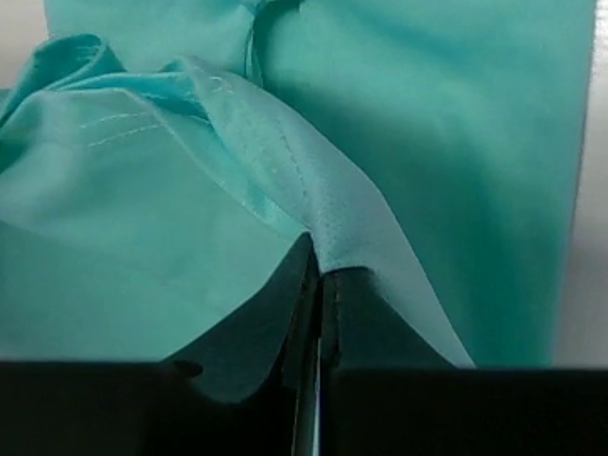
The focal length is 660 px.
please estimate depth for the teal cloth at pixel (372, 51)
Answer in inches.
Approx. 9.3 in

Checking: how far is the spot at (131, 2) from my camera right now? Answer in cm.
Approx. 27.6 cm

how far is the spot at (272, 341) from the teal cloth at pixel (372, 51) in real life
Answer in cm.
Approx. 17.0 cm

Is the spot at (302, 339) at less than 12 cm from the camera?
Yes

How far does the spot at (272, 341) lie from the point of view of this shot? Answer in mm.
Approx. 87 mm

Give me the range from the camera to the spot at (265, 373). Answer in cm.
Approx. 7.5 cm

